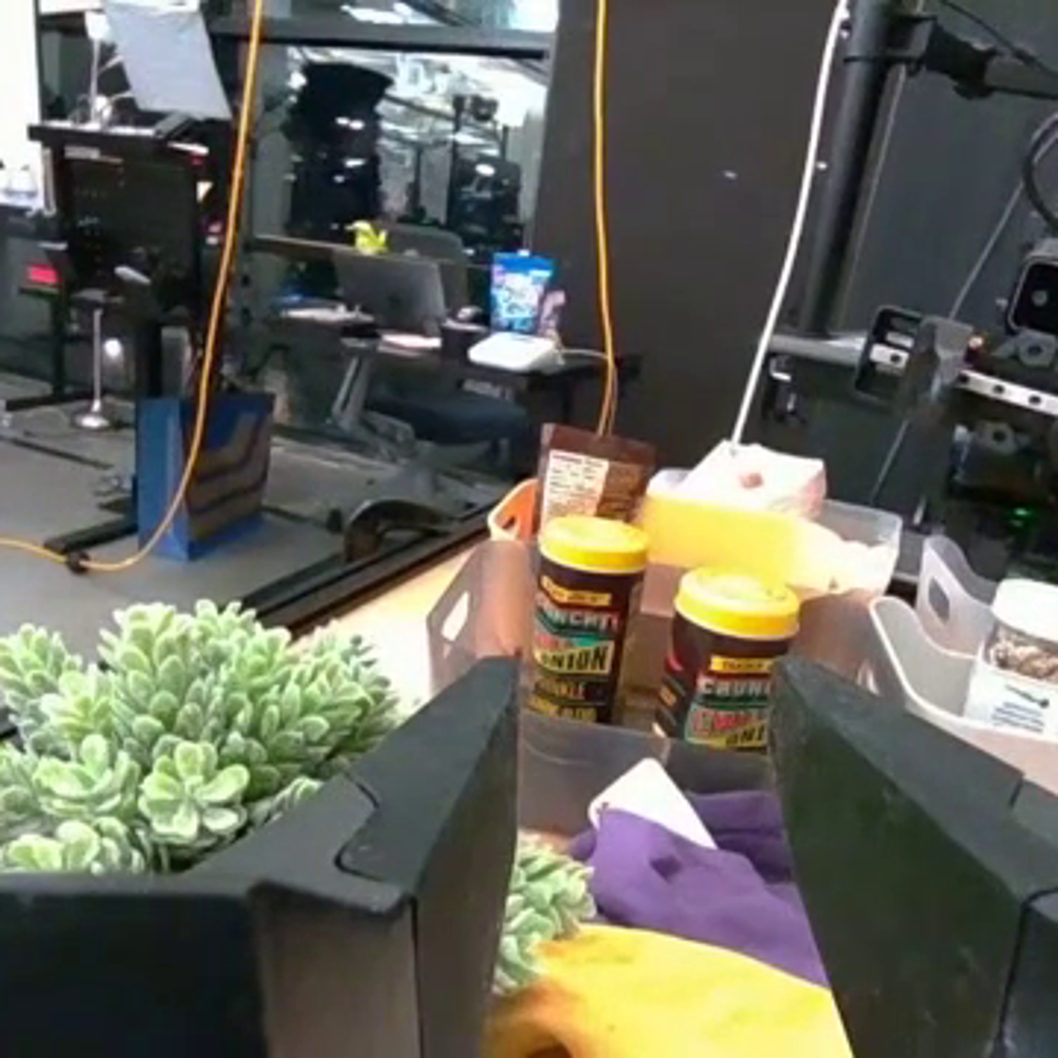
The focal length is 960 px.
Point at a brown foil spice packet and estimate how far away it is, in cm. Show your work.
Location: (595, 468)
Edges: (539, 474), (650, 474)
Size in pixels = 650 - 539 = 111 px
Real size ≈ 7.1 cm
Distance from the camera = focal length · real size / size in pixels = 960 · 7.1 / 111 = 61.4 cm
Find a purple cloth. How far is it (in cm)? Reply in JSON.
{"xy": [686, 891], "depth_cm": 32.5}
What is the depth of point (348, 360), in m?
2.47
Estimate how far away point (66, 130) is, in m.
2.36
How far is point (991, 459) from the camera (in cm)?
66.3
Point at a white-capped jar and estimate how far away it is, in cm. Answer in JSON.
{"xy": [1033, 659], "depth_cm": 42.5}
